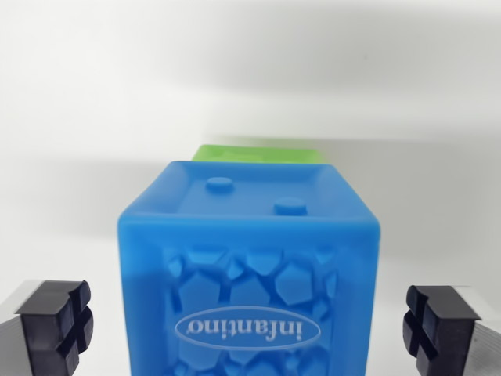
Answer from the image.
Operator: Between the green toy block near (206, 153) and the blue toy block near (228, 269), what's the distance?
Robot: 9.2 centimetres or so.
